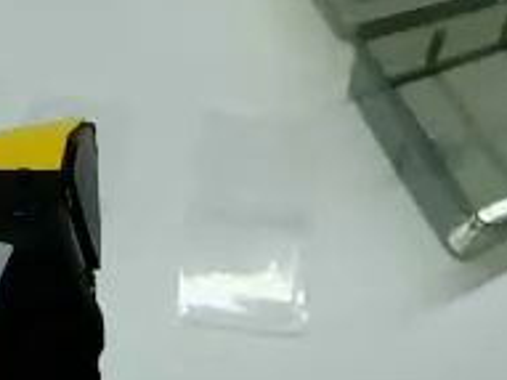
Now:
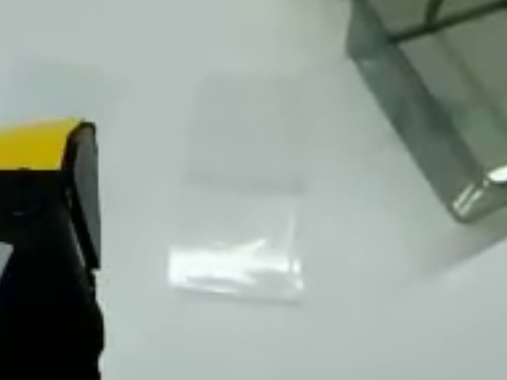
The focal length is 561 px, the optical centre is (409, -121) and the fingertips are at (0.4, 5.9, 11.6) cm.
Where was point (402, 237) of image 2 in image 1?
[400, 273]
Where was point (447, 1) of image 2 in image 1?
[446, 44]
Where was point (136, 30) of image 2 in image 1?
[142, 67]
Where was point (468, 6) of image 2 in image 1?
[467, 49]
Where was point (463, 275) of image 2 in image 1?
[460, 308]
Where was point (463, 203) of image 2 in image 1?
[459, 240]
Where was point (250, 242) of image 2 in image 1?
[254, 273]
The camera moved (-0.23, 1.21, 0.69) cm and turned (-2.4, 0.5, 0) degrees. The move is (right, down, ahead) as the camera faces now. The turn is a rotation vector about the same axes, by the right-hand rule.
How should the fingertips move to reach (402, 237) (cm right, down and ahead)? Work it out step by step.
Same point in image 1: (400, 273)
Lens distortion: too large to triangulate
Depth ≈ 19.0 cm
Right of the camera ≈ -0.3 cm
Down from the camera ≈ 14.2 cm
Offset = (right, down, depth) − fingertips = (-0.3, 14.2, 19.0) − (0.4, 5.9, 11.6) = (-0.7, 8.3, 7.4) cm
Between the fingers? no
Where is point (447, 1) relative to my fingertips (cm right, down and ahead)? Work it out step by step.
Same point in image 1: (446, 44)
Lens distortion: too large to triangulate
Depth ≈ 29.0 cm
Right of the camera = (x − centre x) × depth / focal length = (447 − 409) × 29.0 / 561 = 2.0 cm
Down from the camera = (y − centre y) × depth / focal length = (1 − (-121)) × 29.0 / 561 = 6.3 cm
Offset = (right, down, depth) − fingertips = (2.0, 6.3, 29.0) − (0.4, 5.9, 11.6) = (1.6, 0.4, 17.4) cm
Between the fingers? no
